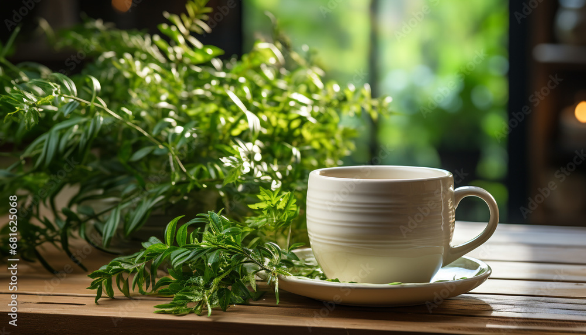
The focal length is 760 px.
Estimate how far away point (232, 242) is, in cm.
48.7
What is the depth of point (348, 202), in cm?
48.7
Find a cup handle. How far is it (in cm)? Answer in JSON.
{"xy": [487, 230], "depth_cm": 52.7}
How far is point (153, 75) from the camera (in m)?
0.676
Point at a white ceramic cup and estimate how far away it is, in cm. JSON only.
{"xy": [388, 222], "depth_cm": 48.1}
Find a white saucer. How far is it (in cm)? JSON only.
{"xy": [395, 290], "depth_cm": 47.5}
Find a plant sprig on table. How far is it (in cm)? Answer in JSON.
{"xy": [204, 262], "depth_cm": 49.7}
